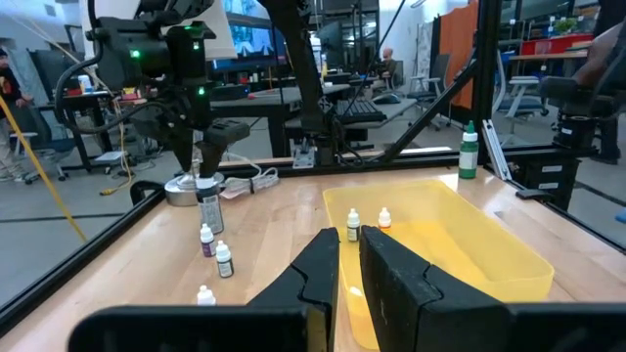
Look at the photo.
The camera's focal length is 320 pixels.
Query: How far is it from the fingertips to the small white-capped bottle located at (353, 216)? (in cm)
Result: 36.3 centimetres.
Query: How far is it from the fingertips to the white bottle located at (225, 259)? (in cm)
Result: 32.8 centimetres.
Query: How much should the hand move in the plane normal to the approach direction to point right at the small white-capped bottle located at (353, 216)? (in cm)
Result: Right 4.4 centimetres / down 15.6 centimetres.
